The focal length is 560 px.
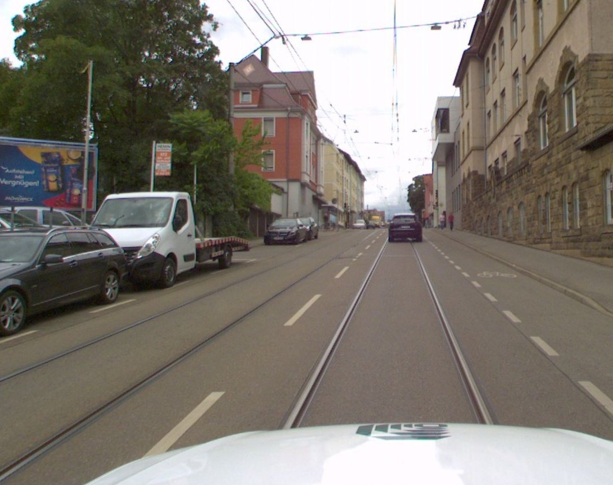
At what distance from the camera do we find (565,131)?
1813cm

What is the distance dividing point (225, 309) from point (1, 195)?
19.4 metres

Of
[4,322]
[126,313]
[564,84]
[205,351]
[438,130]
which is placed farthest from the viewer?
[438,130]

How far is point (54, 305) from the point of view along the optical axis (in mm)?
9839

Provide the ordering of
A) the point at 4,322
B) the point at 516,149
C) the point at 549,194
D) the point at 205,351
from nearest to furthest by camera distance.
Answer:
the point at 205,351 < the point at 4,322 < the point at 549,194 < the point at 516,149

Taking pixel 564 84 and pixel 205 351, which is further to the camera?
pixel 564 84

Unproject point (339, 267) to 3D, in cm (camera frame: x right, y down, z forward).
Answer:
(113, 72, 1676)

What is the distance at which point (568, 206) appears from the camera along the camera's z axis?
17291 millimetres

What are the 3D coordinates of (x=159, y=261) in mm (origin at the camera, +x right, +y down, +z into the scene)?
(-3101, 396, 13107)

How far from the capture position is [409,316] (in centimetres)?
851

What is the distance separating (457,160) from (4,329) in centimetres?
4922

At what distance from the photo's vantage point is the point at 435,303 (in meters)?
9.80

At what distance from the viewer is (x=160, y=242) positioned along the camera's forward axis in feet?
42.9

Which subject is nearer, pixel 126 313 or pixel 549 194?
pixel 126 313

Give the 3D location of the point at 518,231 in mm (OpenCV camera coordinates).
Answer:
(10148, -487, 25205)

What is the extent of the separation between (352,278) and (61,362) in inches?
315

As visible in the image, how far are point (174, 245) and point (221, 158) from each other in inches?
610

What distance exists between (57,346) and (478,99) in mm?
39120

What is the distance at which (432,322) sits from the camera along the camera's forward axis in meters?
7.87

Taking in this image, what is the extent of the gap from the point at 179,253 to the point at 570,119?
13.5 meters

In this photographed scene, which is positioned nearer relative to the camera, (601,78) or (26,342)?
(26,342)

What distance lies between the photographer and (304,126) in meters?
53.2

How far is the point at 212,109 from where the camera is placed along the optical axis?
105 feet
